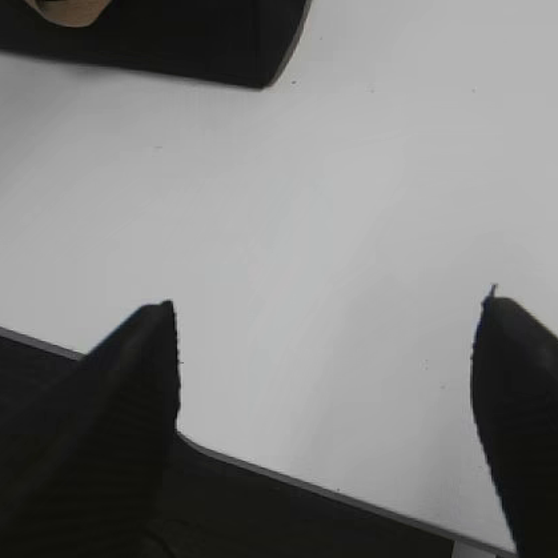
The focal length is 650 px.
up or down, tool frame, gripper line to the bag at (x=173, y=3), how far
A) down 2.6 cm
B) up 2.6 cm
B) up 2.6 cm
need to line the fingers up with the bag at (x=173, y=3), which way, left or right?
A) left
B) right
A) left
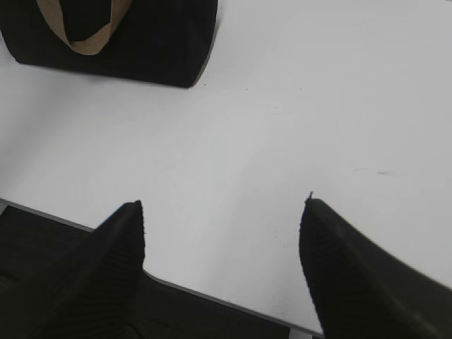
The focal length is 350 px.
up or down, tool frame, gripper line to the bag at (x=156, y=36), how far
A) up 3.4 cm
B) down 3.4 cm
A) up 3.4 cm
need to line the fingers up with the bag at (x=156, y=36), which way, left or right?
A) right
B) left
B) left
